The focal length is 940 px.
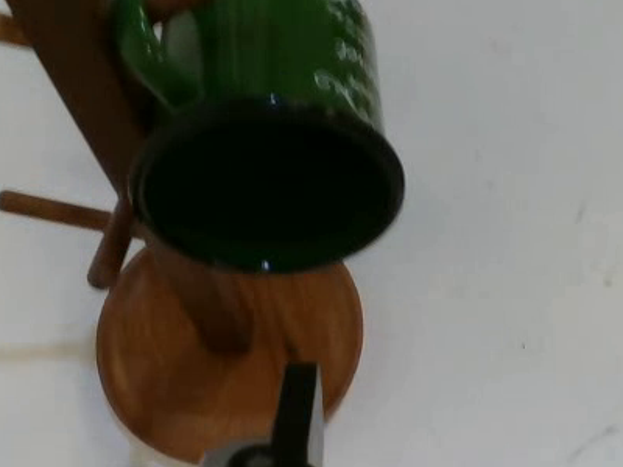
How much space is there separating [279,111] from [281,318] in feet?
0.856

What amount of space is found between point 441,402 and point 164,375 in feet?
0.498

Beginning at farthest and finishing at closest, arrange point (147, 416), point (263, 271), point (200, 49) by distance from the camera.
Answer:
1. point (147, 416)
2. point (263, 271)
3. point (200, 49)

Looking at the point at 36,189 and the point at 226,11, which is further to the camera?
the point at 36,189

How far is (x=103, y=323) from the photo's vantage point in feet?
1.761

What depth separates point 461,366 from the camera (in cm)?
51.4

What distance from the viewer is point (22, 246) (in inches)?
23.23

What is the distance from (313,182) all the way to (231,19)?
2.51 inches

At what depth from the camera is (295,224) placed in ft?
1.120

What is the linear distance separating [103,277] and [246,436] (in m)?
0.222

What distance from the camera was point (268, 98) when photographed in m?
0.282

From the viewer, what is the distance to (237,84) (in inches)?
11.35

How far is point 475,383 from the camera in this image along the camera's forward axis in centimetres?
50.9

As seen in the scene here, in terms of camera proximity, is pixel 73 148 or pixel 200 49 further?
pixel 73 148

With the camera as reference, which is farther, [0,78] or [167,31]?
[0,78]

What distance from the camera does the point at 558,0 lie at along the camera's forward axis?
62.1 cm

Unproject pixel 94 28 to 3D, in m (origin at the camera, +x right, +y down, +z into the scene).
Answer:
(-0.064, -0.060, 0.281)

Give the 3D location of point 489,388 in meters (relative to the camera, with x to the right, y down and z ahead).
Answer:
(0.096, 0.084, 0.507)

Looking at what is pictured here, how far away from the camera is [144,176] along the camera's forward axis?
0.306 metres

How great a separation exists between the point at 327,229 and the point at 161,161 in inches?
2.67

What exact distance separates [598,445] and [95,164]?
34.9 centimetres

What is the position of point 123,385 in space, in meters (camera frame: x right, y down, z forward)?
(-0.102, 0.083, 0.520)

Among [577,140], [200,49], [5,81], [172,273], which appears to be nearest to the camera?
[200,49]
